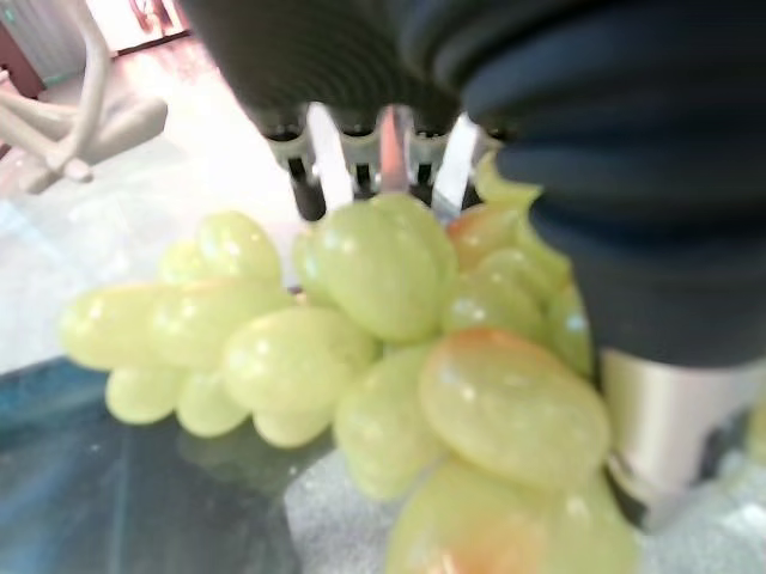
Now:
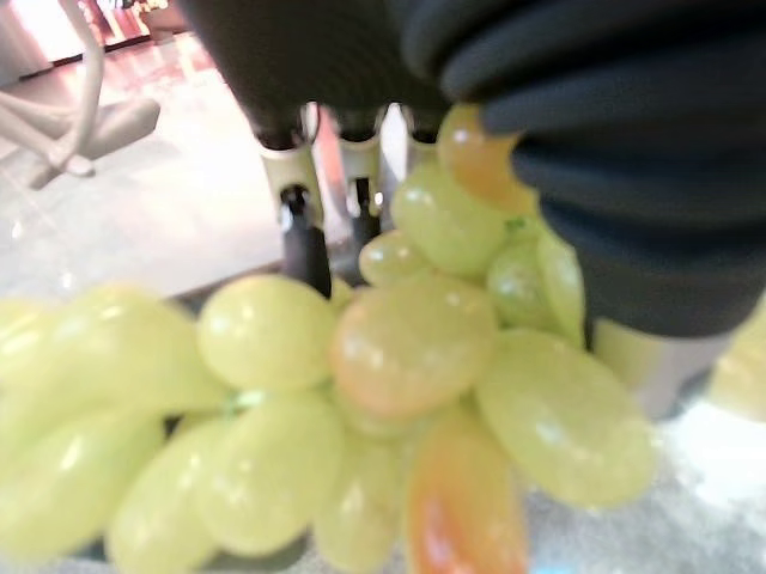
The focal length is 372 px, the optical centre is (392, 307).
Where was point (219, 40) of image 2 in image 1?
on the gripper
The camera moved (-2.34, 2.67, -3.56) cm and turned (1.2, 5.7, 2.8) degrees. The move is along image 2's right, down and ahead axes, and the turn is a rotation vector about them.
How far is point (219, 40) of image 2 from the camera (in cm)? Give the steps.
In image 1: it moves with the camera, so can't triangulate
Depth ≈ 6.9 cm
